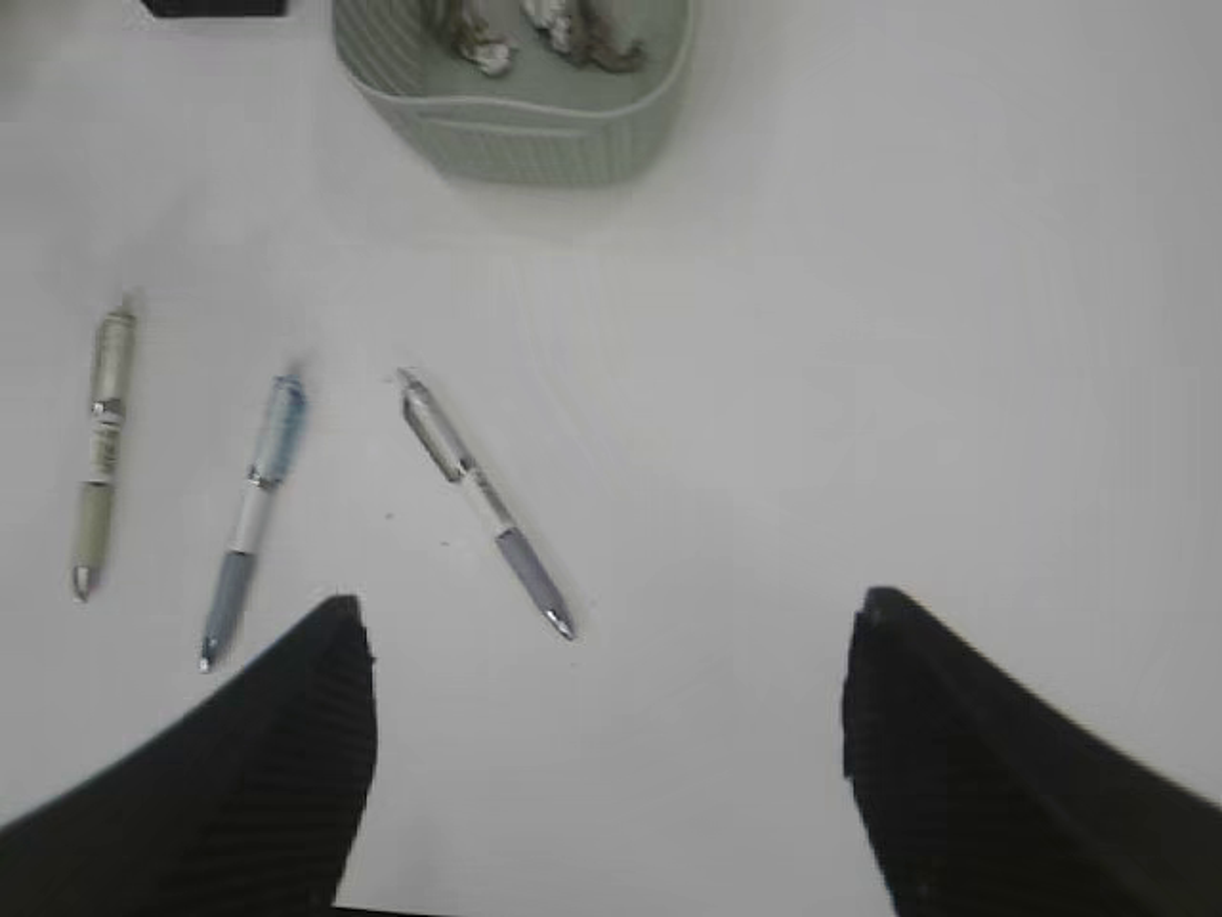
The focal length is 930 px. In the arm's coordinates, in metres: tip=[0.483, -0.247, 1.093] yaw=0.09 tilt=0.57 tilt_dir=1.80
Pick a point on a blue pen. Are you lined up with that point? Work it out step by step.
Blue pen: at (251, 516)
Going straight down, the gripper lands at: (652, 567)
Error right in the picture: about -0.186 m
Error up in the picture: about 0.026 m
Picture right, in the arm's axes = (cos(yaw), sin(yaw)) = (cos(0.09), sin(0.09)) = (0.996, 0.090)
Picture up, in the arm's axes = (-sin(yaw), cos(yaw)) = (-0.090, 0.996)
Move = error right * picture right + error up * picture up = -0.186 * (0.996, 0.090) + 0.026 * (-0.090, 0.996) = (-0.188, 0.009) m
New position = tip + move = (0.483, -0.247) + (-0.188, 0.009) = (0.295, -0.238) m
Length of the move = sqrt((-0.188)^2 + 0.009^2) = 0.188 m
Lined up (within 0.02 m)? 0.188 >= 0.02, so no
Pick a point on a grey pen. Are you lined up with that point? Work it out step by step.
Grey pen: at (482, 501)
Going straight down, the gripper lands at: (652, 567)
Error right in the picture: about -0.079 m
Error up in the picture: about 0.031 m
Picture right, in the arm's axes = (cos(yaw), sin(yaw)) = (cos(0.09), sin(0.09)) = (0.996, 0.090)
Picture up, in the arm's axes = (-sin(yaw), cos(yaw)) = (-0.090, 0.996)
Move = error right * picture right + error up * picture up = -0.079 * (0.996, 0.090) + 0.031 * (-0.090, 0.996) = (-0.081, 0.024) m
New position = tip + move = (0.483, -0.247) + (-0.081, 0.024) = (0.402, -0.223) m
Length of the move = sqrt((-0.081)^2 + 0.024^2) = 0.084 m
Lined up (within 0.02 m)? 0.084 >= 0.02, so no
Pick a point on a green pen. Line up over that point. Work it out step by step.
Green pen: at (102, 449)
Going straight down, the gripper lands at: (652, 567)
Error right in the picture: about -0.260 m
Error up in the picture: about 0.059 m
Picture right, in the arm's axes = (cos(yaw), sin(yaw)) = (cos(0.09), sin(0.09)) = (0.996, 0.090)
Picture up, in the arm's axes = (-sin(yaw), cos(yaw)) = (-0.090, 0.996)
Move = error right * picture right + error up * picture up = -0.260 * (0.996, 0.090) + 0.059 * (-0.090, 0.996) = (-0.264, 0.035) m
New position = tip + move = (0.483, -0.247) + (-0.264, 0.035) = (0.219, -0.212) m
Length of the move = sqrt((-0.264)^2 + 0.035^2) = 0.266 m
Lined up before the move (within 0.02 m)? 0.266 >= 0.02, so no
